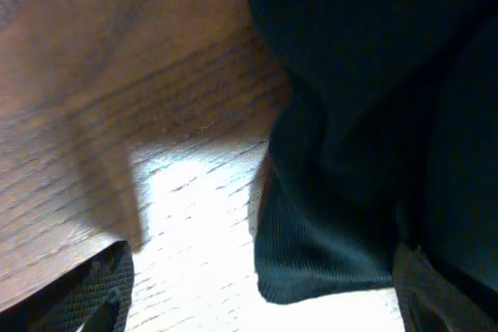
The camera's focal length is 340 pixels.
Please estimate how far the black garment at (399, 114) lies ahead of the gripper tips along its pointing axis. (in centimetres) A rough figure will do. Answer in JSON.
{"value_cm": 1}
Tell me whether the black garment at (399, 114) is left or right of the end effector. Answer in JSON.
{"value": "right"}
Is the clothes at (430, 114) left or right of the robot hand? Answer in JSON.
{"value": "right"}
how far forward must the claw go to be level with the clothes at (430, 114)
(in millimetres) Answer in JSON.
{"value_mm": 12}
